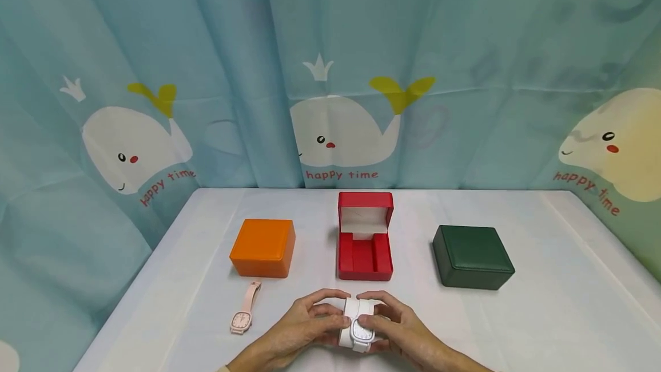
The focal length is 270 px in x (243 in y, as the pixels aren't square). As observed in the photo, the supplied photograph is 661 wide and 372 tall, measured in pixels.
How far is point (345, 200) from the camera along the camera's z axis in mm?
498

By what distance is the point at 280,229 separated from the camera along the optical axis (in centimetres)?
53.8

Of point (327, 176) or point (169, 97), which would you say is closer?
point (169, 97)

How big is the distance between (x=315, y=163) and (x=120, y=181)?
426 mm

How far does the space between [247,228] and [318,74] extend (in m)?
0.350

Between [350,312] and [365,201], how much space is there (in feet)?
0.667

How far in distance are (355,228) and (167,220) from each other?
515mm

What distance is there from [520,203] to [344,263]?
0.464 meters

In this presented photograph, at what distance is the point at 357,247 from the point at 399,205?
186mm

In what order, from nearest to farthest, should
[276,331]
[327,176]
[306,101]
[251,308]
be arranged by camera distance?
[276,331], [251,308], [306,101], [327,176]

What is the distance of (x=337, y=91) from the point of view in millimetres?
505

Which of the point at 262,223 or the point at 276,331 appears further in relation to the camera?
the point at 262,223

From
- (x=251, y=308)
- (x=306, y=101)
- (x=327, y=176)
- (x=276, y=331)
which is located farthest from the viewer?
(x=327, y=176)

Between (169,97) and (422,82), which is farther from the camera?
(169,97)

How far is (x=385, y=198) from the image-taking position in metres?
0.500

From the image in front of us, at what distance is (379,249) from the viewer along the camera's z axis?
1.767 feet

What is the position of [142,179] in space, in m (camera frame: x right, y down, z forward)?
(-0.450, -0.017, 0.636)

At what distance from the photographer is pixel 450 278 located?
1.590ft

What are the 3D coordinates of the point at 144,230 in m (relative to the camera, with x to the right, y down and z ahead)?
(-0.450, 0.118, 0.642)

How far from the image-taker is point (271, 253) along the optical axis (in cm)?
49.3

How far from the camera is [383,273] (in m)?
0.501

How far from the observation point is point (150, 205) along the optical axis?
2.187 ft

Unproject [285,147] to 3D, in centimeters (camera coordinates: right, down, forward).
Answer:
(-10.3, -9.8, 61.8)
